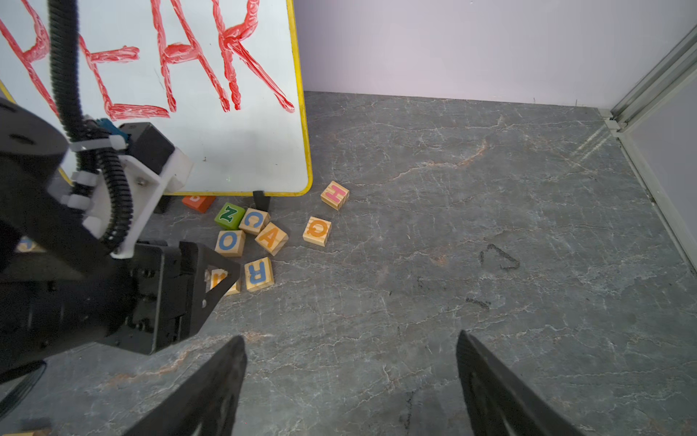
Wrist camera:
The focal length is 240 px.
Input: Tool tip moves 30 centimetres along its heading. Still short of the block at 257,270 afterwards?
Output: no
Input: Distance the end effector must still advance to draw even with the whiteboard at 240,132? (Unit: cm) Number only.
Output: 24.3
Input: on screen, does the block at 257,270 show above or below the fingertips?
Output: above
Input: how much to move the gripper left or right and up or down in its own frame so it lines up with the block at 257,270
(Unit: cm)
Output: left by 11.5 / down by 10.4
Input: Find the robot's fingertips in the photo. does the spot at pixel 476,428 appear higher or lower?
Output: lower
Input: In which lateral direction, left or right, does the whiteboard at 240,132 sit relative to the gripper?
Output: left
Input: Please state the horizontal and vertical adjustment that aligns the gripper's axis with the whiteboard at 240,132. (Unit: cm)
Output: left by 13.5 / up by 3.7
